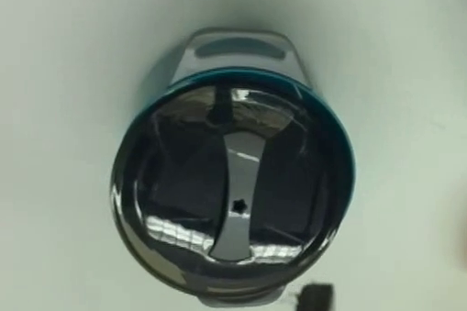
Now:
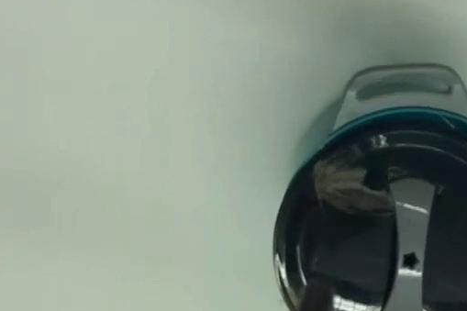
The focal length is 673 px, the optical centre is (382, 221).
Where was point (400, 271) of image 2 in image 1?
[230, 213]
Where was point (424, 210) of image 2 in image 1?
[255, 159]
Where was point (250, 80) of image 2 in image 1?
[89, 13]
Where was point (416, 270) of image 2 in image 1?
[244, 213]
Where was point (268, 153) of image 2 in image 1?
[106, 87]
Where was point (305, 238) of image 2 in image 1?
[143, 174]
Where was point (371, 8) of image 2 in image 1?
out of view
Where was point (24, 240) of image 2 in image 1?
out of view
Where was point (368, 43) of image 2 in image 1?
out of view
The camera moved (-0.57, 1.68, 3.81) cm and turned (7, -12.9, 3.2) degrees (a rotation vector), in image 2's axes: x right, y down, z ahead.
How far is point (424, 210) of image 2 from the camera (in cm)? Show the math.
Same point in image 1: (255, 159)
Lens distortion: small
With the camera's turn undone = (255, 159) rotated by (-7, 12.9, -3.2) degrees = (407, 245)
Disparity in y = 245 − 210 = 35 px
Pixels from centre = 245 − 221 = 24 px
Depth = (focal length × move down − pixels from centre × move ahead) ÷ disparity = (673 × 1.68 − 24 × 3.81) ÷ 35 = (1130.64 − 91.44) ÷ 35 = 1039.2 ÷ 35 = 29.7 cm
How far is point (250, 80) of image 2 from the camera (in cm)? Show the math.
Same point in image 1: (89, 13)
Lens distortion: small
With the camera's turn undone = (89, 13) rotated by (-7, 12.9, -3.2) degrees = (253, 122)
Disparity in y = 122 − 80 = 42 px
Pixels from centre = 122 − 221 = -99 px
Depth = (focal length × move down − pixels from centre × move ahead) ÷ disparity = (673 × 1.68 − (-99) × 3.81) ÷ 42 = (1130.64 − (-377.19)) ÷ 42 = 1507.83 ÷ 42 = 35.9 cm
